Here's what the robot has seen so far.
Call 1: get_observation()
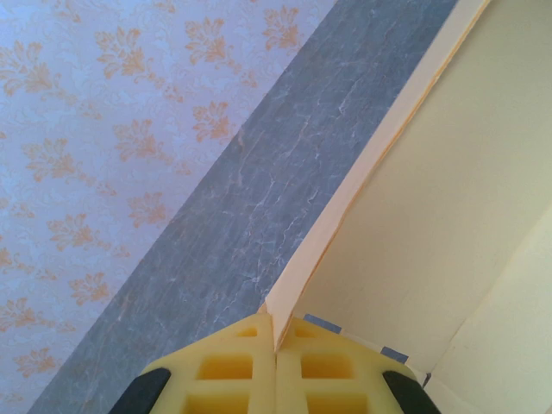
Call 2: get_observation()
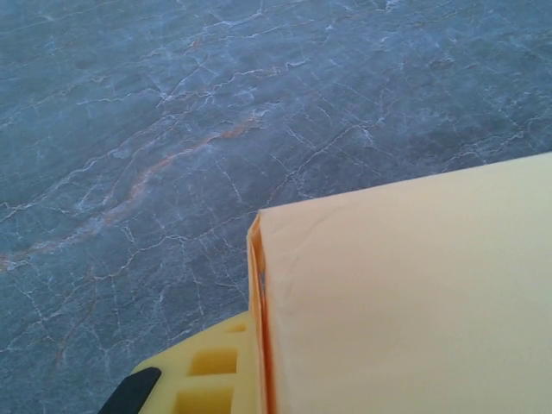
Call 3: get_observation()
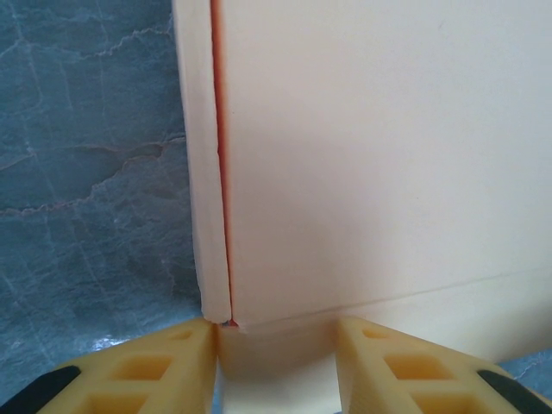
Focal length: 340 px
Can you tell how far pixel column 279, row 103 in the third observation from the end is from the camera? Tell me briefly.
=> Approximately 0.405 meters.
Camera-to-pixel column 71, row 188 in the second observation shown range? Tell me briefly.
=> The depth is 0.184 meters.
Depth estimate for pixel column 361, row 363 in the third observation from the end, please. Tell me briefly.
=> About 0.066 meters.
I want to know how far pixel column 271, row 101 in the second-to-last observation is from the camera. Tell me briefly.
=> Estimated at 0.205 meters.
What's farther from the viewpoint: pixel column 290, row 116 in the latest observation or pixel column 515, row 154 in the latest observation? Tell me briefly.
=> The farther one is pixel column 515, row 154 in the latest observation.
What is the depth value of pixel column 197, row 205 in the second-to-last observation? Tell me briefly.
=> 0.173 meters from the camera.
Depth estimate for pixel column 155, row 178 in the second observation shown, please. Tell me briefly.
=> I'd say 0.183 meters.
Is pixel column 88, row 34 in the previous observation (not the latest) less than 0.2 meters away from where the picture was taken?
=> Nope
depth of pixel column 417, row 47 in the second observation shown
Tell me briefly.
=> Approximately 0.221 meters.
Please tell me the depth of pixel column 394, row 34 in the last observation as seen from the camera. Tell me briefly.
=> It's roughly 0.093 meters from the lens.
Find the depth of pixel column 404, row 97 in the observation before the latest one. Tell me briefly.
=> Looks like 0.200 meters.
